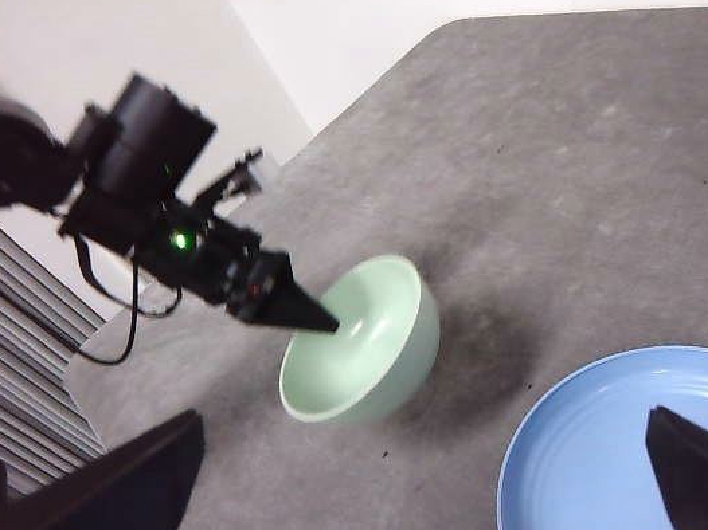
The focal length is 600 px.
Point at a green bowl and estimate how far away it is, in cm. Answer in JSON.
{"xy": [352, 375], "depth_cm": 48.6}
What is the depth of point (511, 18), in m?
0.909
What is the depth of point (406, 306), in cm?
46.9
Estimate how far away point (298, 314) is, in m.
0.464
